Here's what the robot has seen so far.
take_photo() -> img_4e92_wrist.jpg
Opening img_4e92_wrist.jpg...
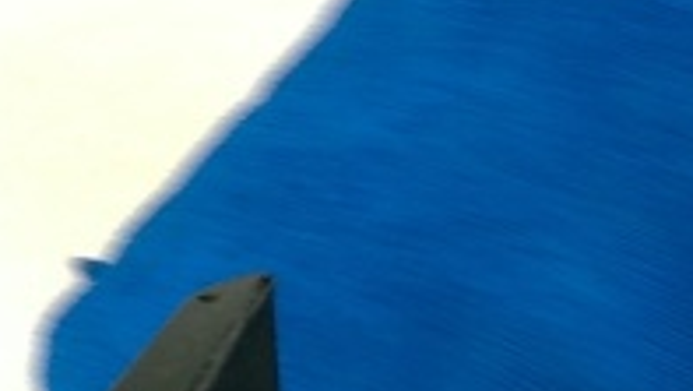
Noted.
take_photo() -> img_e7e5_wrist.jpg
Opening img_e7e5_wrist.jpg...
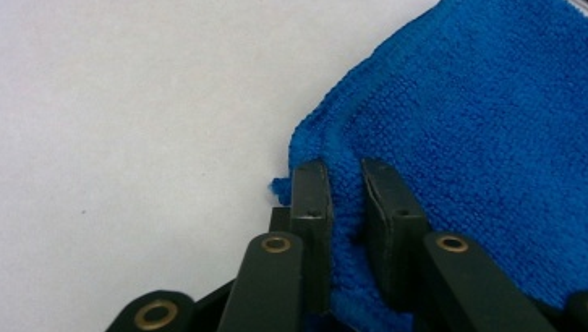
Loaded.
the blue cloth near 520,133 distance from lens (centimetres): 11.6
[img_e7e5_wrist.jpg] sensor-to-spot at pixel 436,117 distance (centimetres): 11.5
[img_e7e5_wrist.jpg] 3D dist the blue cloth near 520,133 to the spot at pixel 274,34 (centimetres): 10.0
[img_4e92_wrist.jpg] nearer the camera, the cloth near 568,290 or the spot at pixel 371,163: cloth near 568,290
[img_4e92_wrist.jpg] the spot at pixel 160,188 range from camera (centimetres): 20.3
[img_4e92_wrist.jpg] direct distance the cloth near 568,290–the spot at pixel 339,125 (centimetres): 7.1
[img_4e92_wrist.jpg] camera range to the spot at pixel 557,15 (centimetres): 19.8
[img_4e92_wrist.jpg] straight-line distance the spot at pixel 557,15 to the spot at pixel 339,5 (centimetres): 6.1
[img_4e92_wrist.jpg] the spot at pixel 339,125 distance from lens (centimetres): 19.1
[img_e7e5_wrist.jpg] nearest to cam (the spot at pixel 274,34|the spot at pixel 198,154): spot at pixel 198,154
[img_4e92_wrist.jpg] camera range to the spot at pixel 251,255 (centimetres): 17.3
